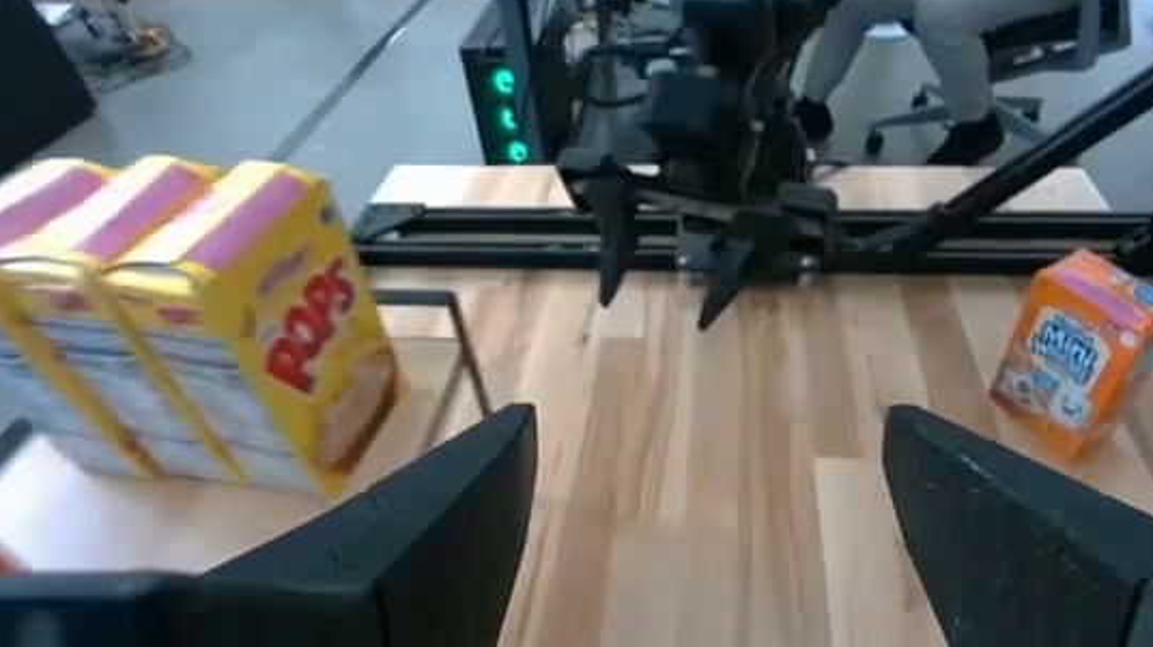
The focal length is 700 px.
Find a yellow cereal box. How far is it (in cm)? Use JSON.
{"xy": [244, 291], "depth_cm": 24.0}
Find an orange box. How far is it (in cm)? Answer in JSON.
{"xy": [1089, 344], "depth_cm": 42.9}
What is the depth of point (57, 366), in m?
0.264
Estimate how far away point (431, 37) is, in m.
3.530
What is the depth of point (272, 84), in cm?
317.6
